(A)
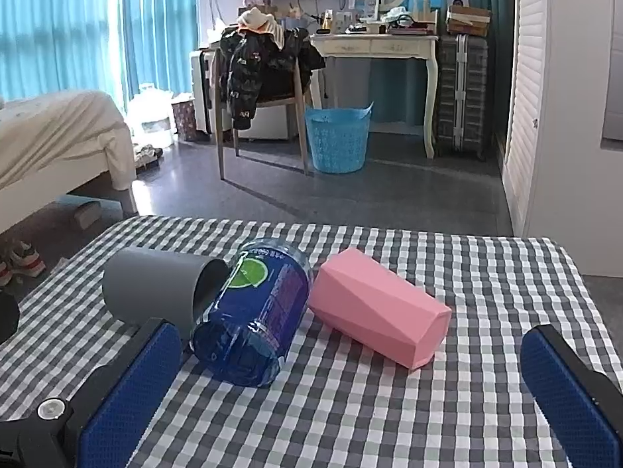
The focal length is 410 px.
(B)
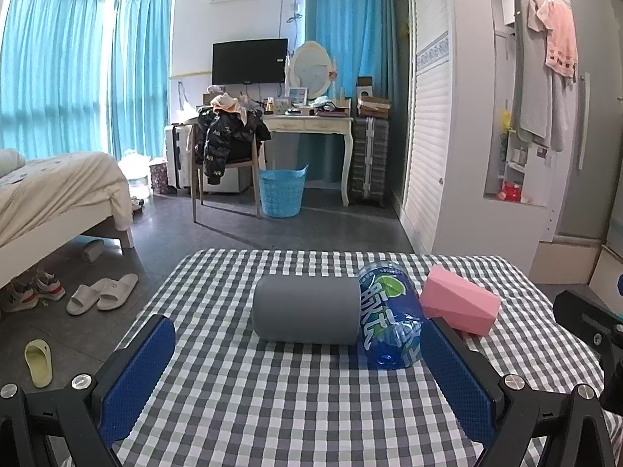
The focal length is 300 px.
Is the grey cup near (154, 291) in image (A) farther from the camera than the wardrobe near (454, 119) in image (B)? No
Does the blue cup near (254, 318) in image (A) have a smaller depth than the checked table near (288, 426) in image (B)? No
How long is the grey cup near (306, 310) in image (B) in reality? 0.101 m
